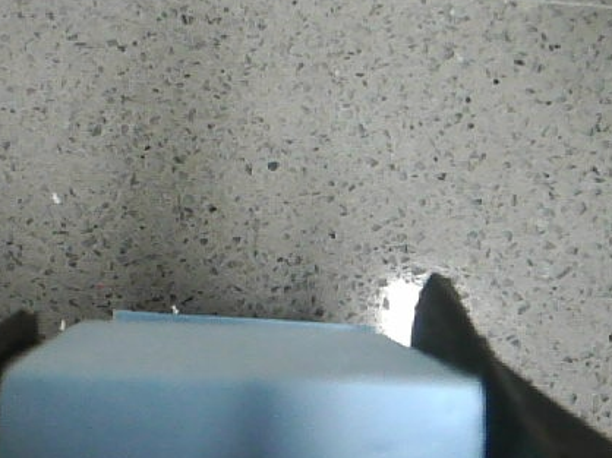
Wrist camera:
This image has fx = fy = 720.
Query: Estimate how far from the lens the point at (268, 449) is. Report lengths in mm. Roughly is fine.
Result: 82 millimeters
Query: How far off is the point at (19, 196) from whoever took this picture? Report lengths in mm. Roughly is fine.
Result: 218 millimeters
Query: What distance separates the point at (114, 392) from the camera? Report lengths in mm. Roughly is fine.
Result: 81 millimeters
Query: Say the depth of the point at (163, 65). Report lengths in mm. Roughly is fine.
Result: 227 millimeters
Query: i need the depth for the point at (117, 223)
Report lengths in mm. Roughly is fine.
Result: 218 millimeters
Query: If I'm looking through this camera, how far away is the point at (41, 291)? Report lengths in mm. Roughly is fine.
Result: 214 millimeters
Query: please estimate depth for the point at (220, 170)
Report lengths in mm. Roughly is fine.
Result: 222 millimeters
